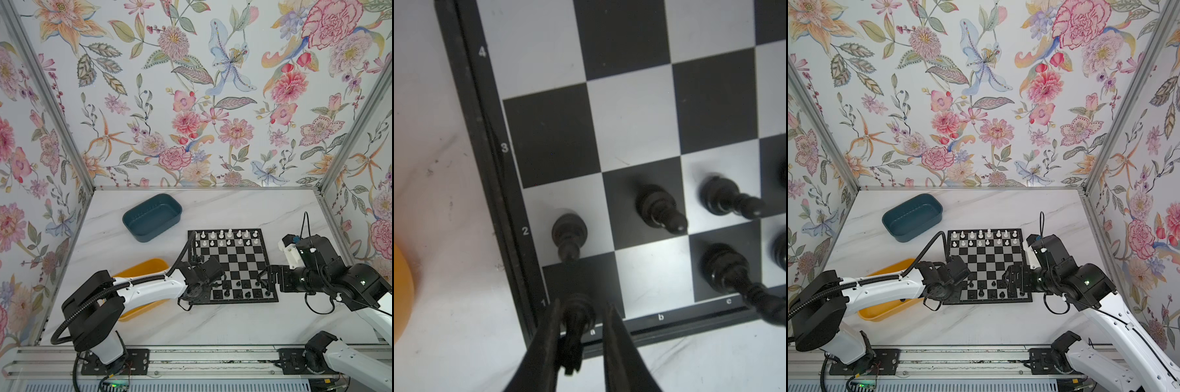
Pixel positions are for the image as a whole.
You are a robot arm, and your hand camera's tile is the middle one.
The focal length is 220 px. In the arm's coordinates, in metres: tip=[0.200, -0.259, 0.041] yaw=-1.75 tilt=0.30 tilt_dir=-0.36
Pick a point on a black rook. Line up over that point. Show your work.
Black rook: pixel (577, 318)
Going straight down, the gripper lands at: (580, 318)
Gap right in the picture ≈ -0.001 m
Gap up in the picture ≈ 0.001 m
Picture right, in the arm's axes = (cos(yaw), sin(yaw)) = (cos(-1.75), sin(-1.75)) = (-0.178, -0.984)
Picture up, in the arm's axes = (-sin(yaw), cos(yaw)) = (0.984, -0.178)
Move = gap right × picture right + gap up × picture up = -0.001 × (-0.178, -0.984) + 0.001 × (0.984, -0.178) = (0.001, 0.001) m
Goal = tip + move = (0.200, -0.259) + (0.001, 0.001) = (0.201, -0.258) m
Distance to move = √(0.001² + 0.001²) = 0.001 m
Lined up to begin with (within 0.02 m)? 0.001 < 0.02, so yes
